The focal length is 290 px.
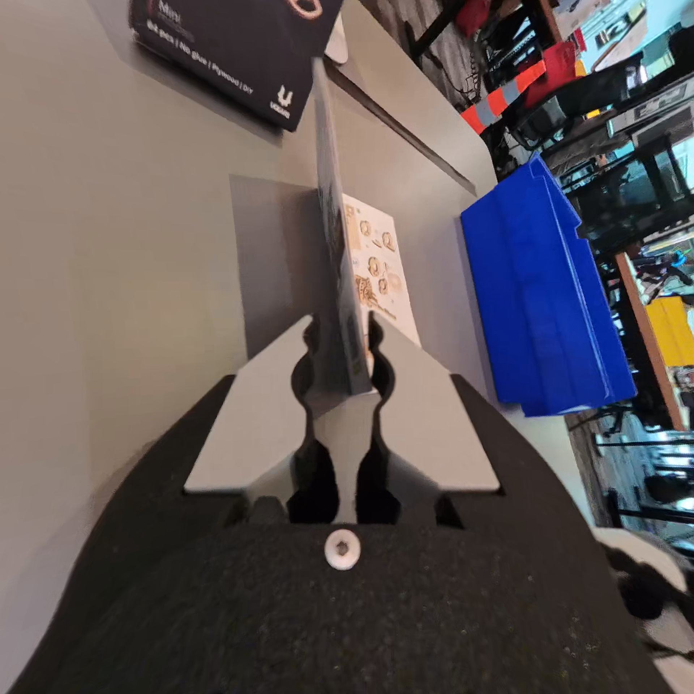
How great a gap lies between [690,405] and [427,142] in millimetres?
2039

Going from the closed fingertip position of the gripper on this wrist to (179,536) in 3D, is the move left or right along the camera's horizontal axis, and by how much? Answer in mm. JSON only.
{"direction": "left", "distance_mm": 32}

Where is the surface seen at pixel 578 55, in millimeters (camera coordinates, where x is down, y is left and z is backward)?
(-2056, -1631, -2051)

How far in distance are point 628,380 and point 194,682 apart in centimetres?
55.0

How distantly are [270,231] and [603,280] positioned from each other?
6.439ft

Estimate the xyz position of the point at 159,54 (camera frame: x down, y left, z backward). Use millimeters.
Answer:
(-165, 106, -165)

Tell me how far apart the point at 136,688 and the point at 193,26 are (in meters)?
0.244

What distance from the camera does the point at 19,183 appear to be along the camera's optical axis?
0.115m

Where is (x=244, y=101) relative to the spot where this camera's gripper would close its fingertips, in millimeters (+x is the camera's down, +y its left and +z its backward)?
(-139, 64, -29)

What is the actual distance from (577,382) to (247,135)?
0.350m

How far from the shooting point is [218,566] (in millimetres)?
47

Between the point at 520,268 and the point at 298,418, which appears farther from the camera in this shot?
the point at 520,268

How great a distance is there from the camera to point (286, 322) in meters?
0.181

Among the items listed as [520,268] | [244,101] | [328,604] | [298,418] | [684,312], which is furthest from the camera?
[684,312]

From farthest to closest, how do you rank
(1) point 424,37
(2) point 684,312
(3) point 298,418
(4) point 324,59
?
(1) point 424,37 > (2) point 684,312 > (4) point 324,59 > (3) point 298,418

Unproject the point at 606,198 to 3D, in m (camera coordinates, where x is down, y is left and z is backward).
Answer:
(-0.796, -1.396, -1.566)

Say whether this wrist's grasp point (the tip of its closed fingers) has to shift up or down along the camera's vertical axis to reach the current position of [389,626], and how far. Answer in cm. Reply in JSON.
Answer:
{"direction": "down", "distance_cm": 5.4}

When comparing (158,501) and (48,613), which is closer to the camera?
(158,501)

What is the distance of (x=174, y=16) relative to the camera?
0.479 feet

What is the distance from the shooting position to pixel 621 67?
5.458 ft

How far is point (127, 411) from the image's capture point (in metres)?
0.120

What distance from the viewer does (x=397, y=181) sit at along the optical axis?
12.43 inches

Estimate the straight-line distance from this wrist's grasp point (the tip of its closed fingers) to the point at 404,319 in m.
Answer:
0.119

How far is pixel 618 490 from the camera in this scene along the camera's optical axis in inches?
122.95

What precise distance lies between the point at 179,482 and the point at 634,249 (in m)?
2.194

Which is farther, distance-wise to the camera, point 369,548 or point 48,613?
point 48,613

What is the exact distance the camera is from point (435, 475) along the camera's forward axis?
0.215 ft
